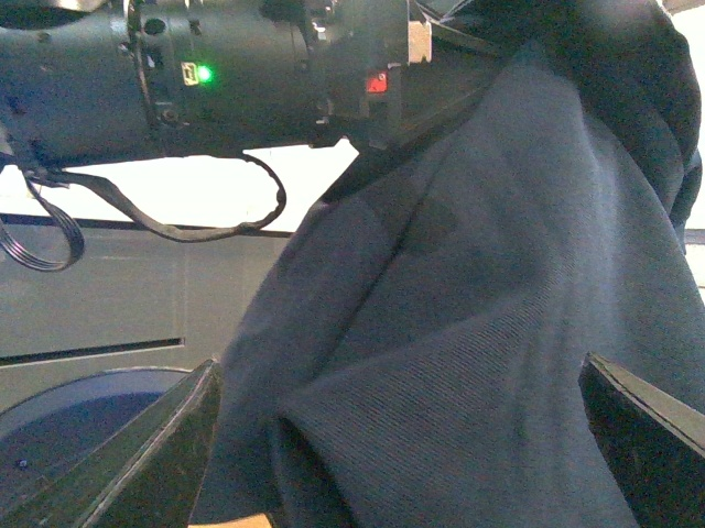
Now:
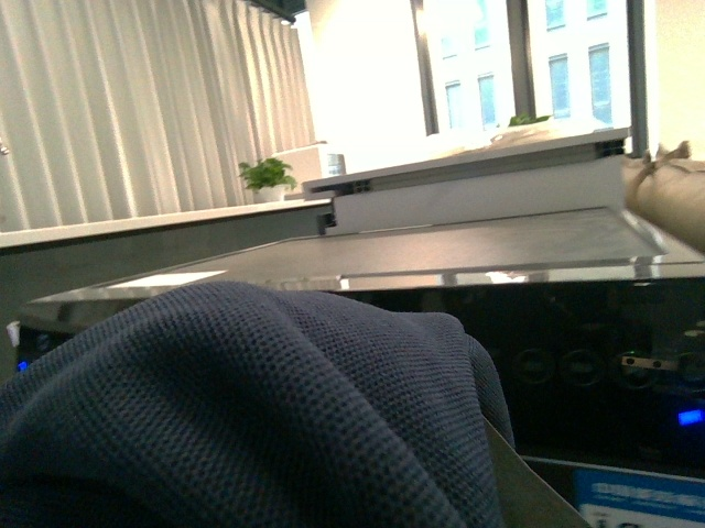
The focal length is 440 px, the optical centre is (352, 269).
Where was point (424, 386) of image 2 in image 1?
on the gripper
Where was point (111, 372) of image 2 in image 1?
on the gripper
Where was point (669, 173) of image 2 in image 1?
out of view
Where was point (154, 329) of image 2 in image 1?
on the gripper
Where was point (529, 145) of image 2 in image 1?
out of view
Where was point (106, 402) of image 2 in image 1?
on the gripper
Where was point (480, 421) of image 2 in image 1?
on the gripper
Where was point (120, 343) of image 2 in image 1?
on the gripper
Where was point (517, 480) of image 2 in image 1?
on the gripper
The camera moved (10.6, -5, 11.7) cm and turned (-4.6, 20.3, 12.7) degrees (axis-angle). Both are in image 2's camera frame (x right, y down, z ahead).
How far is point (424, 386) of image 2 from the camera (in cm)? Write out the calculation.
In image 1: it moves with the camera, so can't triangulate
Depth ≈ 6.7 cm
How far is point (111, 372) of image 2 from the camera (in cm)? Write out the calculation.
In image 1: it moves with the camera, so can't triangulate
Depth ≈ 6.2 cm
